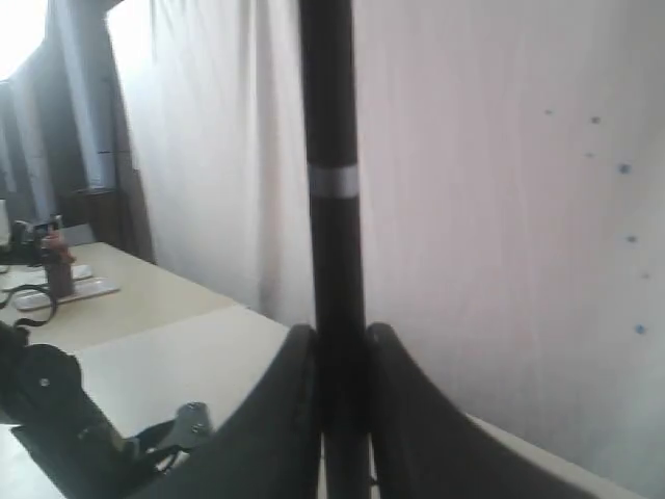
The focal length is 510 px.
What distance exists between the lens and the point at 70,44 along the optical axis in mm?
3043

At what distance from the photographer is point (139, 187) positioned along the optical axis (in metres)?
2.31

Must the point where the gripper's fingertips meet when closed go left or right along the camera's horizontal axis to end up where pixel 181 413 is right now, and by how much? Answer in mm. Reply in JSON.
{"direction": "left", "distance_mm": 139}

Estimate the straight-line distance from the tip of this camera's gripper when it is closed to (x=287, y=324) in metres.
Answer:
1.25

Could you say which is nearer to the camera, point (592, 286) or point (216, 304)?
point (592, 286)

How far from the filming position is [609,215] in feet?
2.00

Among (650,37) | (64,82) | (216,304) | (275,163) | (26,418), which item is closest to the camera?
(26,418)

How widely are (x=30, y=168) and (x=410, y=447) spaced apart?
13.184 ft

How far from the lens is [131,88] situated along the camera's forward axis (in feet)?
6.90

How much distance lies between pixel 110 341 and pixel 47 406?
2.634ft

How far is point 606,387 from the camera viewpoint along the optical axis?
64.9 centimetres

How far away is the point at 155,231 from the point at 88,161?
1.34m

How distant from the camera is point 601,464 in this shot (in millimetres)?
672

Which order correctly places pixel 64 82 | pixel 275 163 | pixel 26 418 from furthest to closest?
pixel 64 82
pixel 275 163
pixel 26 418

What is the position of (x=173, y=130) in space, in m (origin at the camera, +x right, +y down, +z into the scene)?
(-0.562, -0.342, 1.818)

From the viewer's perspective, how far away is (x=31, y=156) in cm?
352.4

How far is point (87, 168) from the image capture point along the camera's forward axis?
3271 mm

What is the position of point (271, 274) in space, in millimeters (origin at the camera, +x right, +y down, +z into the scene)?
(-162, 128, 1374)

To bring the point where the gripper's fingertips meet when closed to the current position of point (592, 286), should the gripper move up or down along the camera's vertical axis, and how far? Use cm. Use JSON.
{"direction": "down", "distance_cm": 4.0}

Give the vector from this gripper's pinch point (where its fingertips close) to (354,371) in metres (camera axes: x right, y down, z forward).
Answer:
(0.003, -0.005, -0.018)

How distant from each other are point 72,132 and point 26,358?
332.4 cm

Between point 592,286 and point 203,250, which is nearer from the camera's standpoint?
point 592,286

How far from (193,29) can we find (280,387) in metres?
1.58

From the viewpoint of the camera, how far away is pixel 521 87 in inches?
26.39

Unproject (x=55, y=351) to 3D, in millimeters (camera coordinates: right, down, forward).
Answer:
(-214, 97, 401)

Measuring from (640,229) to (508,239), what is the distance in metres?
0.18

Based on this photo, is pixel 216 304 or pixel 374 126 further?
pixel 216 304
